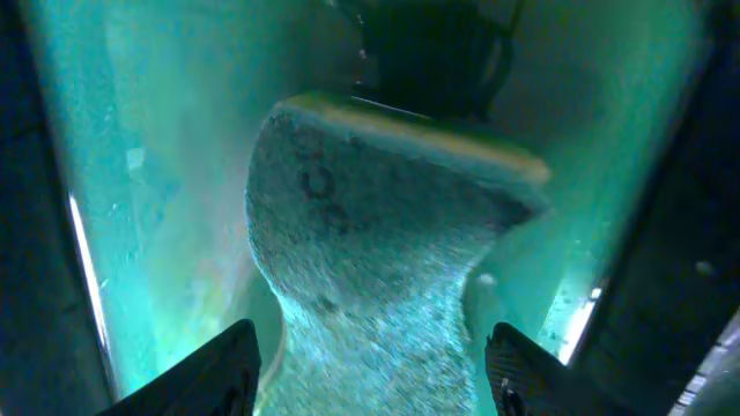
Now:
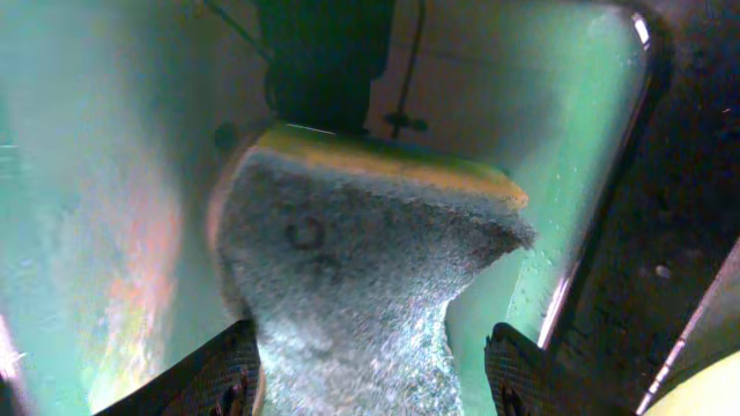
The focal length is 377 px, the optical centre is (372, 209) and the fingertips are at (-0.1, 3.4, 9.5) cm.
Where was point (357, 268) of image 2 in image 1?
[363, 220]
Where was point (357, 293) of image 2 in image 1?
[362, 246]
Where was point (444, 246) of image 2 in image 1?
[451, 210]
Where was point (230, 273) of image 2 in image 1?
[257, 217]
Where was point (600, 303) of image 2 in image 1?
[637, 304]
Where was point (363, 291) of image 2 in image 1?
[367, 244]
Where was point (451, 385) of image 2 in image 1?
[464, 366]
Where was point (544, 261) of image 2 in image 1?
[589, 261]
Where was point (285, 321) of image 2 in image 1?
[299, 269]
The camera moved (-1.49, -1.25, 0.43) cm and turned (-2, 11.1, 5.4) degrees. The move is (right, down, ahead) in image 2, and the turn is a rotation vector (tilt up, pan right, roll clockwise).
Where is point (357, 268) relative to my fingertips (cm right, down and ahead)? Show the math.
Match in image 1: (363, 220)
Lens distortion: small
Corrected for the turn = (363, 220) rotated by (2, -11.1, -5.4) degrees = (289, 211)
Parallax in x = 289 - 357 = -68 px
Pixels from centre = 289 - 372 = -83 px
Depth = (focal length · move right - pixels from centre · move ahead) / parallax = (377 · (-1.49) - (-83) · 0.43) / (-68) = (-561.73 - (-35.69)) / (-68) = -526.04 / (-68) = 7.7 cm
Right of the camera = (x - centre x) · depth / focal length = (357 - 372) · 7.7 / 377 = -0.3 cm
Down from the camera = (y - centre y) · depth / focal length = (268 - 209) · 7.7 / 377 = 1.2 cm
Offset = (right, down, depth) - fingertips = (-0.3, 1.2, 7.7) - (-0.1, 3.4, 9.5) = (-0.2, -2.2, -1.8) cm
If I closed now, would that point be between the fingertips? no
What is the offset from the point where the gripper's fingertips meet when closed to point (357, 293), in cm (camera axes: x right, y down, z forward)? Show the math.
Match in image 1: (362, 246)
Lens distortion: small
Corrected for the turn = (362, 246) rotated by (2, -11.1, -5.4) degrees = (291, 238)
Parallax in x = 291 - 357 = -66 px
Pixels from centre = 291 - 372 = -81 px
Depth = (focal length · move right - pixels from centre · move ahead) / parallax = (377 · (-1.49) - (-81) · 0.43) / (-66) = (-561.73 - (-34.83)) / (-66) = -526.9 / (-66) = 8.0 cm
Right of the camera = (x - centre x) · depth / focal length = (357 - 372) · 8.0 / 377 = -0.3 cm
Down from the camera = (y - centre y) · depth / focal length = (293 - 209) · 8.0 / 377 = 1.8 cm
Offset = (right, down, depth) - fingertips = (-0.3, 1.8, 8.0) - (-0.1, 3.4, 9.5) = (-0.2, -1.6, -1.5) cm
If I closed now, would that point be between the fingertips? no
